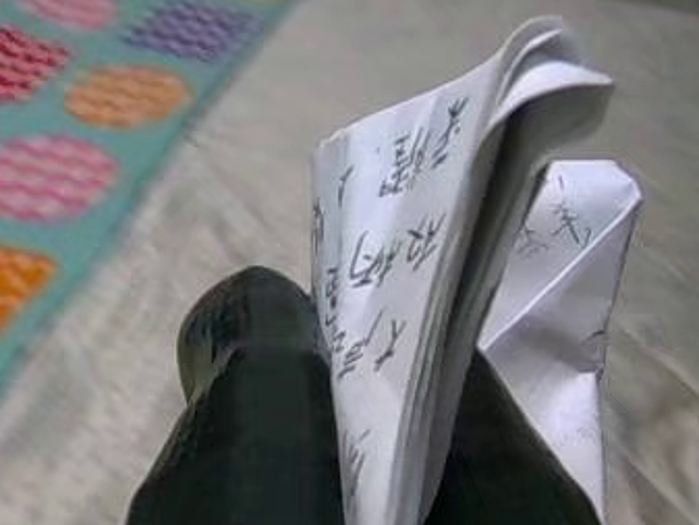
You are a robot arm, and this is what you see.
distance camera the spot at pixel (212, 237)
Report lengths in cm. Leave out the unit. 68.7
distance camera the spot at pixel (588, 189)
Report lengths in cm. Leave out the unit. 13.0
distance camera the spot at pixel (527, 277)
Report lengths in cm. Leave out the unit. 12.3
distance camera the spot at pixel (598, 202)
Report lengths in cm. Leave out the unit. 12.7
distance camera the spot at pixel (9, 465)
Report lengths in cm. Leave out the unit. 48.6
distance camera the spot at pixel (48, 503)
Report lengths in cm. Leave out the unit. 47.1
